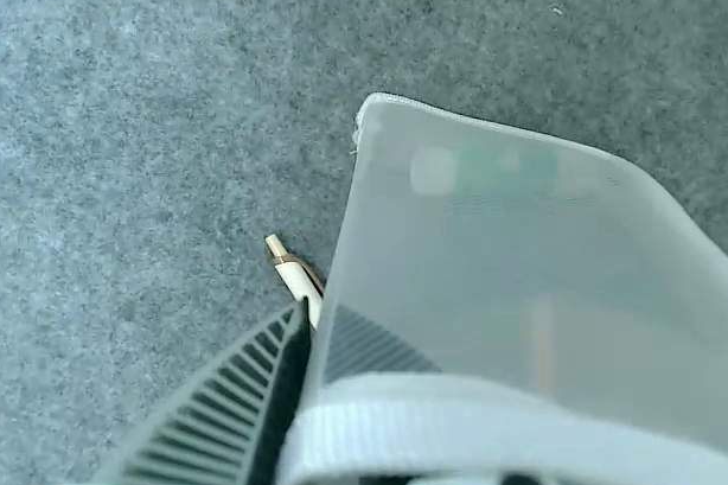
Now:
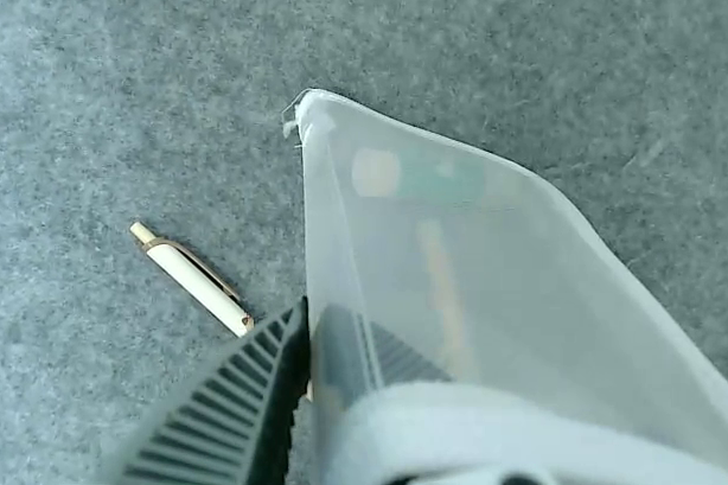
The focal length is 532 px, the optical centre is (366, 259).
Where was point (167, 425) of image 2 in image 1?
on the gripper
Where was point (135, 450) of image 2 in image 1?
on the gripper
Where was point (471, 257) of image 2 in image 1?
[620, 367]
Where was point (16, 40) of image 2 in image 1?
[201, 30]
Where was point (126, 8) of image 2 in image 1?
[313, 26]
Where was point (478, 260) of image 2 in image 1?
[626, 371]
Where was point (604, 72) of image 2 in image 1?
out of view
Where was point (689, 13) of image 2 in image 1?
out of view
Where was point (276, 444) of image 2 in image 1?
on the gripper
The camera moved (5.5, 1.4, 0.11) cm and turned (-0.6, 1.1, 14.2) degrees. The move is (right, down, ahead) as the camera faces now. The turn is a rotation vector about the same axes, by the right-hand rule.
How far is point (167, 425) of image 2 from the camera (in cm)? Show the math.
In image 1: it moves with the camera, so can't triangulate
Estimated depth ≈ 6.7 cm
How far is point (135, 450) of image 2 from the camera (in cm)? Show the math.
In image 1: it moves with the camera, so can't triangulate
Estimated depth ≈ 6.2 cm
